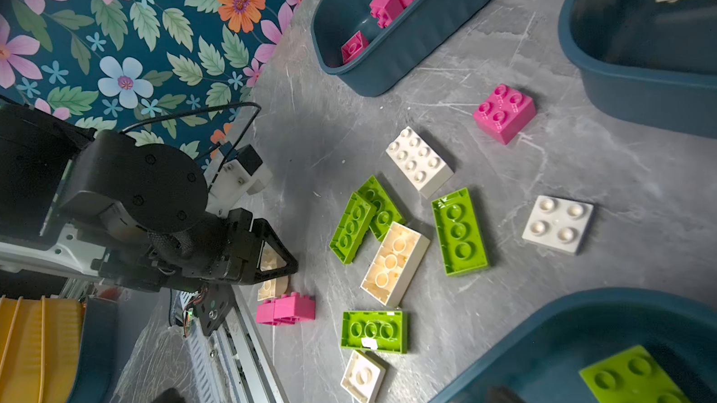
[request] Once the image is turned upside down by a half-turn rotation, is the magenta square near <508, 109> on the left or right of the square green brick near <640, 397>?
[reply] right
[request] Does a rightward nudge carry the magenta square away from the centre or toward the centre of the image?
[reply] away from the centre
[request] Treating the picture as a map oriented with north at the top, which is further south: the magenta square or the square green brick near <640, 397>?
[reply] the square green brick
[request] Leaving out the nearer of the magenta square and the square green brick near <640, 397> to the camera, is the square green brick near <640, 397> the one left?
[reply] no
[request] With a dark bar growing down from the image's top, would the square green brick near <640, 397> stay uncovered longer than the magenta square?
[reply] yes
[request] Does the square green brick near <640, 397> fall short of being as far from the camera as the magenta square?
[reply] yes
